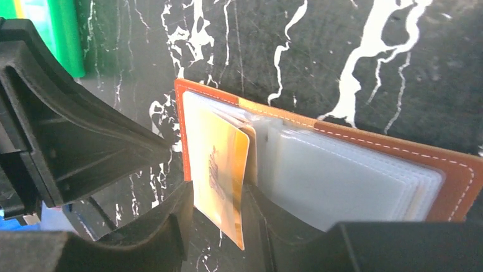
### I need the card holder seen at (x=391, y=146) at the green bin seen at (x=49, y=31). Do I move it left or right in the picture?
Left.

### To bring the card holder seen at (x=391, y=146) to the yellow credit card seen at (x=220, y=164), is the motion to the right or to the left in the image?
Left.

### Would carrying the green bin seen at (x=49, y=31) to the yellow credit card seen at (x=220, y=164) move it farther from the camera or closer to the camera?
Closer.

### When the card holder seen at (x=391, y=146) is moved to the green bin seen at (x=49, y=31), is the motion up or down in the image?
Up.

